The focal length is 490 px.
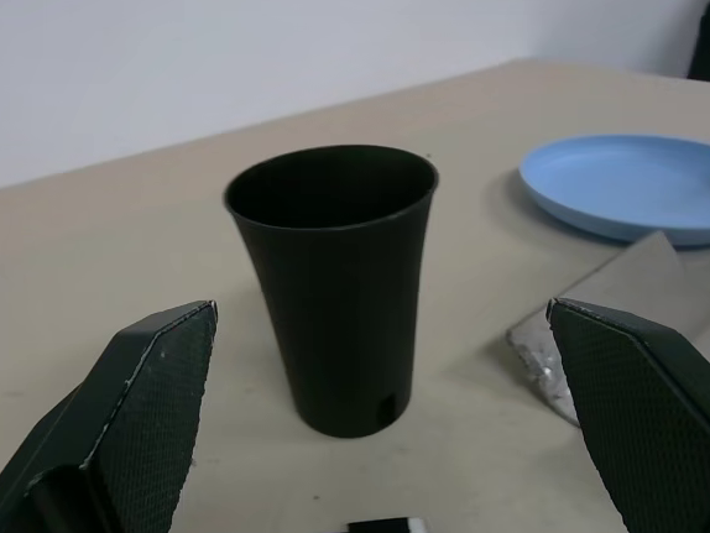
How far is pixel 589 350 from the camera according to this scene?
3.48 inches

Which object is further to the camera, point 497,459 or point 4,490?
point 497,459

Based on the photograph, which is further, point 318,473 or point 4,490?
point 318,473

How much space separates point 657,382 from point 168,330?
0.075m

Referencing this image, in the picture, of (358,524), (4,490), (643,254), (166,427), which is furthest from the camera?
(643,254)

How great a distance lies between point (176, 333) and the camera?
8.1 cm

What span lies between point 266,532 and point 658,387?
6.66 inches

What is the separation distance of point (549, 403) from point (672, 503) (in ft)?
0.589

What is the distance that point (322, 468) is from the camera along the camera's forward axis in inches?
8.52

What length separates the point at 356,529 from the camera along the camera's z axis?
0.586 feet

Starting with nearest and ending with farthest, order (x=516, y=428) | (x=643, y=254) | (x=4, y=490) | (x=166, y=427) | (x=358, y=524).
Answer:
(x=4, y=490), (x=166, y=427), (x=358, y=524), (x=516, y=428), (x=643, y=254)

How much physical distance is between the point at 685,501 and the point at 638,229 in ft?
1.016

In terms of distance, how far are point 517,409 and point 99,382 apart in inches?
8.30

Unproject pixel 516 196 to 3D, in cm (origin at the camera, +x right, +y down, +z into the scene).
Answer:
(14.1, -6.2, 43.1)

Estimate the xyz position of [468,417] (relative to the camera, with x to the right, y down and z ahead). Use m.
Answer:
(0.054, 0.073, 0.234)

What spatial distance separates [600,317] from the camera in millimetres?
86

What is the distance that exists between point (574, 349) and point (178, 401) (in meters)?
0.073

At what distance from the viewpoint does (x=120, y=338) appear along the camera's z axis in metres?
0.075

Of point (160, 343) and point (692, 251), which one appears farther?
point (692, 251)

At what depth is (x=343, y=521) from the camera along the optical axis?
0.634ft

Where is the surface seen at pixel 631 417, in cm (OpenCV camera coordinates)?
(4.3, 2.3, 7.5)

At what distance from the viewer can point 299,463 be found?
22.0 centimetres

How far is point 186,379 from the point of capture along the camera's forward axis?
0.274 ft
